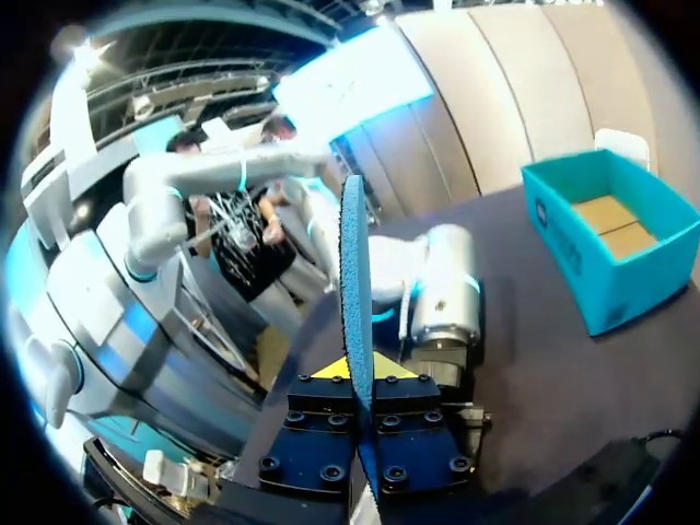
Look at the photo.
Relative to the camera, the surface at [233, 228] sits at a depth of 96.4 cm.
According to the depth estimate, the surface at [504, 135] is 134.3 cm from the camera.
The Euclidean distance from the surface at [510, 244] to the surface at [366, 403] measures 50.6 cm.
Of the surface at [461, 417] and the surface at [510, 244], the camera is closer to the surface at [461, 417].
